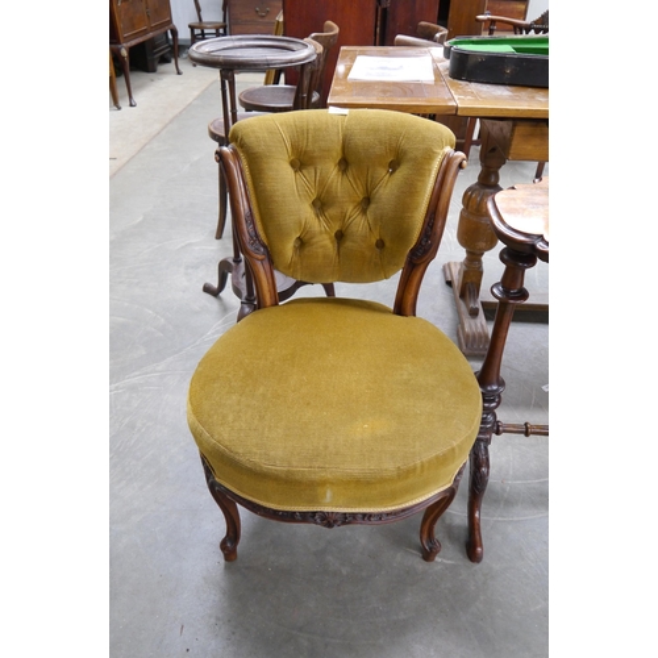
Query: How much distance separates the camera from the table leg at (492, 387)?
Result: 1.63 m.
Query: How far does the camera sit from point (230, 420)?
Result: 1.34 m.
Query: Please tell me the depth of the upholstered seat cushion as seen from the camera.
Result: 1.34 m.
